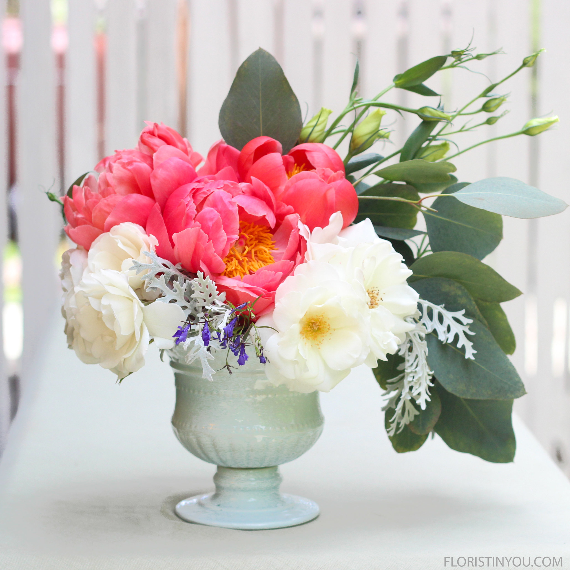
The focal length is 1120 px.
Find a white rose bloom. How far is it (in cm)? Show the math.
Location: (316, 329)
Edges: (299, 391), (333, 267)
Apparent size = sqrt((333 - 299)^2 + (391 - 267)^2) = 129 px
Physical size: about 8.2 cm
Distance = focal length * physical size / apparent size = 1120 * 8.2 / 129 = 71.2 cm
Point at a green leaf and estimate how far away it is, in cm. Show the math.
Location: (465, 275)
Edges: (418, 259), (521, 293)
Apparent size = sqrt((521 - 418)^2 + (293 - 259)^2) = 108 px
Physical size: about 7.7 cm
Distance = focal length * physical size / apparent size = 1120 * 7.7 / 108 = 79.9 cm
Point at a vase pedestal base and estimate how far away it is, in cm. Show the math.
Location: (247, 502)
Edges: (180, 502), (318, 505)
Apparent size = sqrt((318 - 180)^2 + (505 - 502)^2) = 138 px
Physical size: about 10.1 cm
Distance = focal length * physical size / apparent size = 1120 * 10.1 / 138 = 82.0 cm
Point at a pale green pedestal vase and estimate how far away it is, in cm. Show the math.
Location: (244, 444)
Edges: (218, 356), (268, 527)
Apparent size = sqrt((268 - 218)^2 + (527 - 356)^2) = 178 px
Physical size: about 12.7 cm
Distance = focal length * physical size / apparent size = 1120 * 12.7 / 178 = 79.9 cm
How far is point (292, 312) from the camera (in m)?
0.704
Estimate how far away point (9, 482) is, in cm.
91.4
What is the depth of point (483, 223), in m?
0.825
